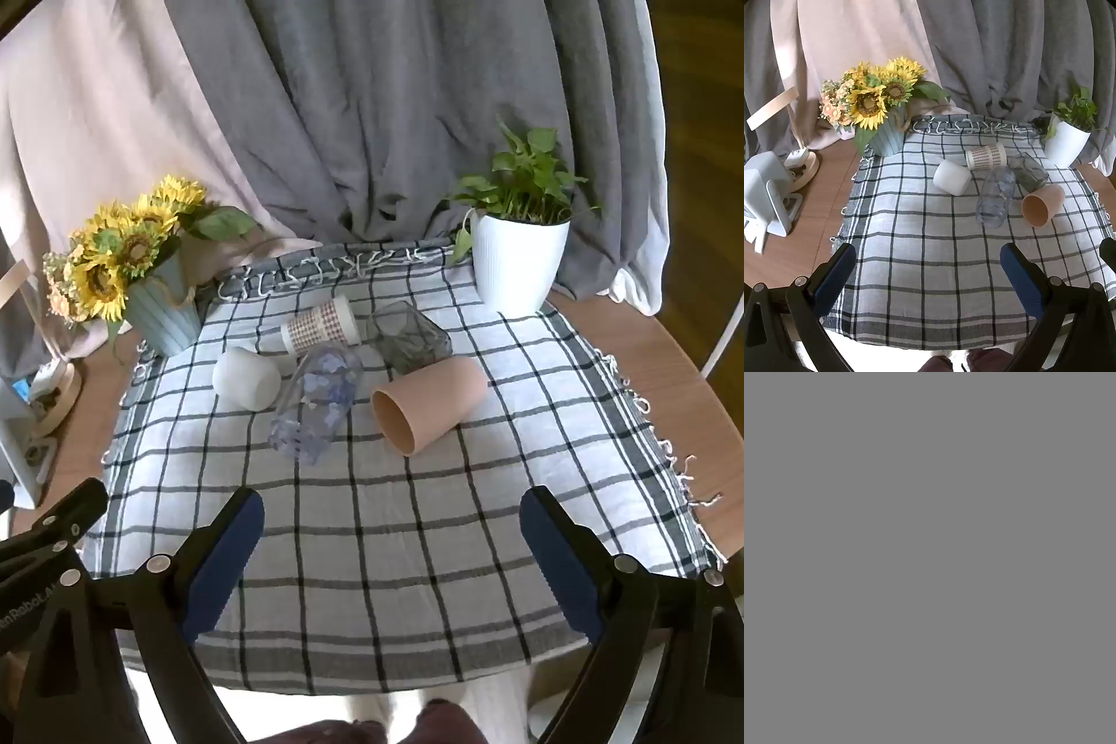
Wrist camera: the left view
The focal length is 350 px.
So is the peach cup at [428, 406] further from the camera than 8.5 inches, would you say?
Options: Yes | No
Yes
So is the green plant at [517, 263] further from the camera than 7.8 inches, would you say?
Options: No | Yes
Yes
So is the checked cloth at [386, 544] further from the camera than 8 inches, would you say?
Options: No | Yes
Yes
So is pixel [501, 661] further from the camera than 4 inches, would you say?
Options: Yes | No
Yes
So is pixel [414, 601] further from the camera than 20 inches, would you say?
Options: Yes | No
No
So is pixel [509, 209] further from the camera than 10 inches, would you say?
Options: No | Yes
Yes
